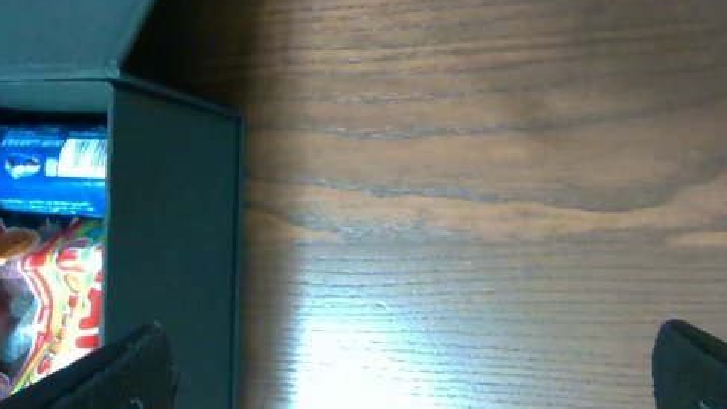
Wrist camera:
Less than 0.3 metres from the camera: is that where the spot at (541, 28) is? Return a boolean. True
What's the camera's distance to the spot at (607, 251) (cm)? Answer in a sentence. The range from the camera to the spot at (607, 251) is 19.8 centimetres.
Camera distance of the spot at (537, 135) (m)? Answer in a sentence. In this image, the depth of the spot at (537, 135) is roughly 0.206 metres.
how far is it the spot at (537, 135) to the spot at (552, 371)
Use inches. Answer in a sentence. The estimated distance from the spot at (552, 371) to the spot at (537, 135) is 4.0 inches.
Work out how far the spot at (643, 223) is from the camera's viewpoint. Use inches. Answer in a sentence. The spot at (643, 223) appears at a camera distance of 7.6 inches.
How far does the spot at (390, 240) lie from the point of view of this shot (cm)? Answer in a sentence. The range from the camera to the spot at (390, 240) is 22.6 centimetres.
